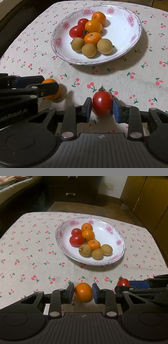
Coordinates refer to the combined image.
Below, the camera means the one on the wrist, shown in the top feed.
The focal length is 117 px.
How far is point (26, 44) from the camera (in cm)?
28.3
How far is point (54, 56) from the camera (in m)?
0.241
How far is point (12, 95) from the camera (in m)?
0.093
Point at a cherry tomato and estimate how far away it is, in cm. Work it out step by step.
Location: (102, 103)
Endpoints: (93, 95), (111, 111)
Size in the image = sqrt((111 - 93)**2 + (111 - 95)**2) = 24 px
Actual size ~ 3.0 cm
Depth = focal length * actual size / size in the image = 117 * 3.0 / 24 = 14.6 cm
